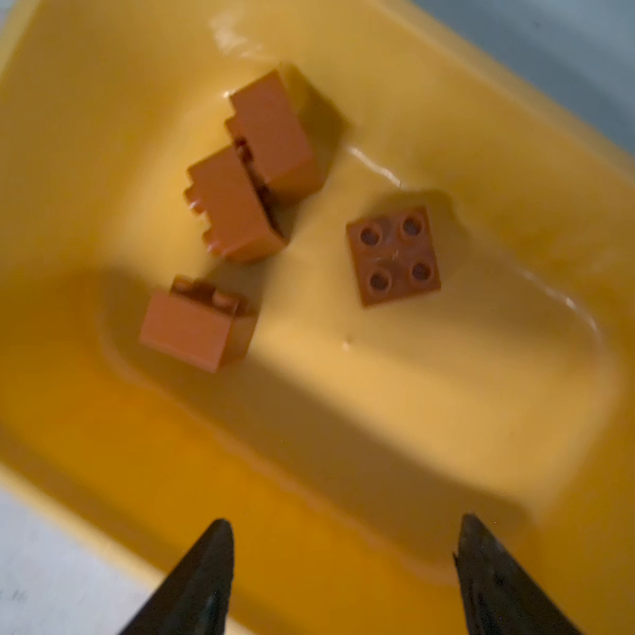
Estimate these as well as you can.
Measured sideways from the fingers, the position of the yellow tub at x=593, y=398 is 12 cm right.
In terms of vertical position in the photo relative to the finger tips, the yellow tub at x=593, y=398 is further up.
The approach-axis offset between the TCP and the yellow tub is 7 cm.
